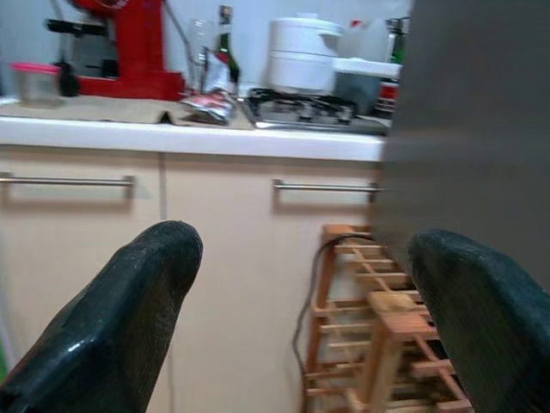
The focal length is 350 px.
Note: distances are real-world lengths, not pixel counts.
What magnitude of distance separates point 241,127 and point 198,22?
428mm

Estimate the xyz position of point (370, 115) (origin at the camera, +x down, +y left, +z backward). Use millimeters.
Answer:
(-247, -249, -948)

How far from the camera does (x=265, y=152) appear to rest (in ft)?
1.93

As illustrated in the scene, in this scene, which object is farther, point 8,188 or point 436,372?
point 8,188

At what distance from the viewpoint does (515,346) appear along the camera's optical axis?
0.06 metres

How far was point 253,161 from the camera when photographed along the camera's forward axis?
59.7 cm

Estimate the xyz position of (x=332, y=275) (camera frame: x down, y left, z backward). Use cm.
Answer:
(13.3, -10.4, -68.1)

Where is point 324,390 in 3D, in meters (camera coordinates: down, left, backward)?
(0.389, -0.097, -0.744)

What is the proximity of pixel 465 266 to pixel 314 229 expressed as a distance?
590 millimetres

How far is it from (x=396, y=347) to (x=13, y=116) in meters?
0.62

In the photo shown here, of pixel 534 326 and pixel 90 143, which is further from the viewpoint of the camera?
pixel 90 143

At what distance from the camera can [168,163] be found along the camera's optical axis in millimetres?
571

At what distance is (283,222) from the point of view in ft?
2.13

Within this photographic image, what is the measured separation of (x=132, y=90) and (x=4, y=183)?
38.4 centimetres

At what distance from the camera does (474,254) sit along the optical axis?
77mm

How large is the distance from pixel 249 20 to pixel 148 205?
612mm

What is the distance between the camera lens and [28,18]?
85.3cm

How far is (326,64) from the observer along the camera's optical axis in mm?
844

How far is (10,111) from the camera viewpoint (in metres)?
0.53

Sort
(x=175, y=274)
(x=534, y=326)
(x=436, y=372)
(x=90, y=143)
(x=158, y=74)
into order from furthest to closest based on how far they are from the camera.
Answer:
(x=158, y=74), (x=90, y=143), (x=436, y=372), (x=175, y=274), (x=534, y=326)

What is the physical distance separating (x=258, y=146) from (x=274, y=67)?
0.38 metres

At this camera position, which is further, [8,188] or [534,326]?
[8,188]

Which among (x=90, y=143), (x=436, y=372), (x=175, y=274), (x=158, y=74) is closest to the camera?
(x=175, y=274)
